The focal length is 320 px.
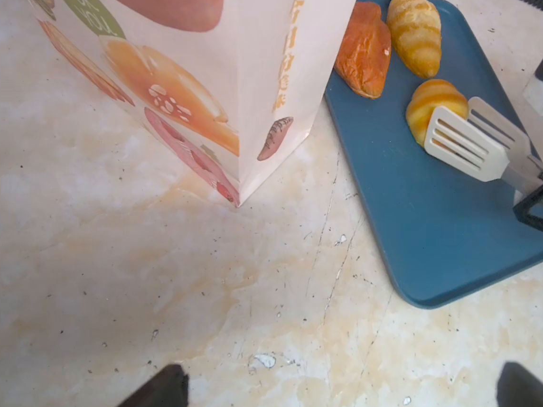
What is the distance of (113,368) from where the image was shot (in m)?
0.253

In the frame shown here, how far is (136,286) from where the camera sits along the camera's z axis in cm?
27.2

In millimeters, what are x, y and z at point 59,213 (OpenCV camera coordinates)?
(-155, 7, 286)

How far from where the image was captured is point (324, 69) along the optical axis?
0.799 feet

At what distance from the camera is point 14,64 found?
0.327 meters

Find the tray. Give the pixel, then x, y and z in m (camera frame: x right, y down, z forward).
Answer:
[422,240], at (0.156, 0.036, 0.307)

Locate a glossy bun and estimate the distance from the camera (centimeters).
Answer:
(429, 105), 31.0 centimeters

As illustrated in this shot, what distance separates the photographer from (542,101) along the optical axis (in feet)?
0.683

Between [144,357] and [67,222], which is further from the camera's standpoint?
[67,222]

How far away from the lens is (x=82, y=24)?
19.4 centimetres

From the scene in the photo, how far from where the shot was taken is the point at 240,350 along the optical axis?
0.262 metres

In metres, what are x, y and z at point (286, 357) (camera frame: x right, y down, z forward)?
(0.014, 0.116, 0.262)

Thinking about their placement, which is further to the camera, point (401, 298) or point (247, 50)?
point (401, 298)

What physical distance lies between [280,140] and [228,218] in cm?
8.0

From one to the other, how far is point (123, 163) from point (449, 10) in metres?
0.480

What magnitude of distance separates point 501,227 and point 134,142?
1.268ft

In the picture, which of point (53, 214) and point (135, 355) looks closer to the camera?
point (135, 355)

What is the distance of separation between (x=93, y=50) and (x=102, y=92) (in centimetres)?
12.0

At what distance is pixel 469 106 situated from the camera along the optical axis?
29.9 centimetres
